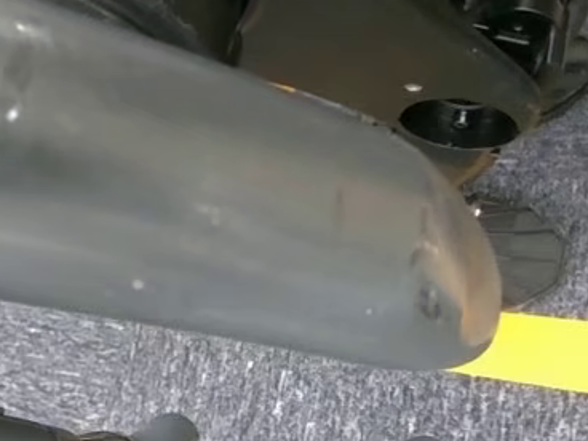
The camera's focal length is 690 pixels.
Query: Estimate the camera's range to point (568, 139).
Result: I'd estimate 0.645 metres.
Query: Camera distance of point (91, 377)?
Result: Roughly 0.807 metres.
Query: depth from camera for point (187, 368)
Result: That's 0.751 metres.
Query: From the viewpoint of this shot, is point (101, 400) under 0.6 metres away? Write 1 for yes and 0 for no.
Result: 0
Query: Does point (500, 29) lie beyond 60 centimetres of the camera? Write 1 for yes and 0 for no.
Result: 0
